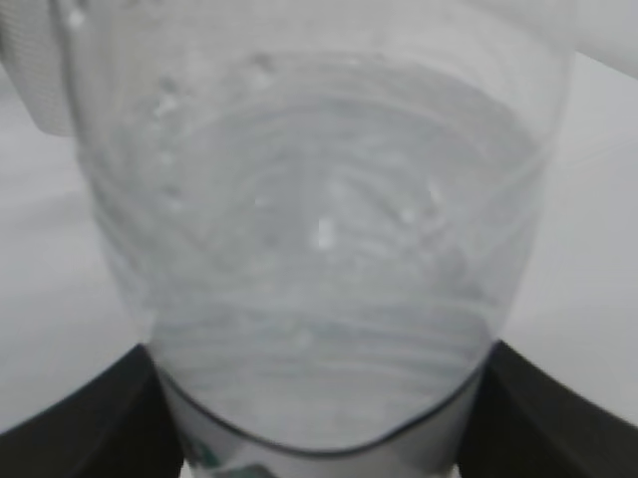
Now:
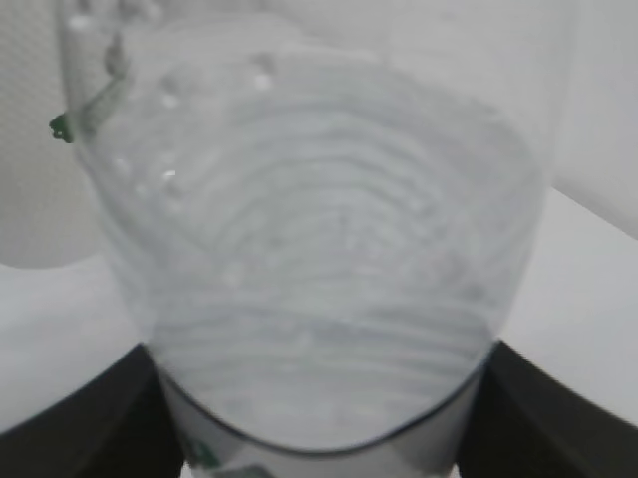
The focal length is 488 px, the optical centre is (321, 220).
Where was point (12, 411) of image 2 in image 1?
[86, 316]
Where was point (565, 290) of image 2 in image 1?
out of view
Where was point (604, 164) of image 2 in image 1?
out of view
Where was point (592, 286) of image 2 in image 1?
out of view
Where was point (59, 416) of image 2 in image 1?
on the gripper
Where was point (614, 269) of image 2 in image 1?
out of view
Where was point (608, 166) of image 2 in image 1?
out of view
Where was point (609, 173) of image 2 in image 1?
out of view
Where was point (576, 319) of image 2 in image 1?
out of view
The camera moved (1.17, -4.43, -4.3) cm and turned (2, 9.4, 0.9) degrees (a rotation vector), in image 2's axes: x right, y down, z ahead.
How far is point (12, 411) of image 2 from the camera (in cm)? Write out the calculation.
Match in image 1: (86, 316)
Lens distortion: small
Corrected for the turn = (86, 316) rotated by (-2, -9.4, -0.9) degrees = (-23, 349)
Disparity in y = 349 - 411 = -62 px
Pixels from centre = 349 - 220 = 129 px
Depth = (focal length * move down - pixels from centre * move ahead) / disparity = (488 * (-4.43) - 129 * (-4.3)) / (-62) = (-2161.84 - (-554.7)) / (-62) = -1607.14 / (-62) = 25.9 cm
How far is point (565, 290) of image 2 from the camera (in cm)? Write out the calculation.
Match in image 1: out of view, so can't triangulate
Estimated depth ≈ 35.4 cm
